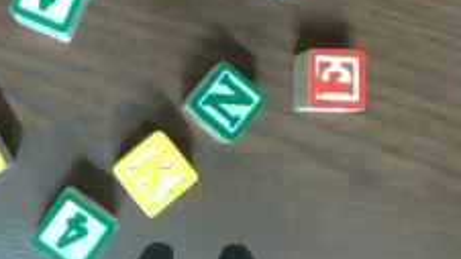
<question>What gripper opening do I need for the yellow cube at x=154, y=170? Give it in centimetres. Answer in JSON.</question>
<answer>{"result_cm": 3.2}</answer>
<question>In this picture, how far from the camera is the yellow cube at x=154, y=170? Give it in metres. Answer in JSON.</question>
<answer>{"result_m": 0.315}</answer>
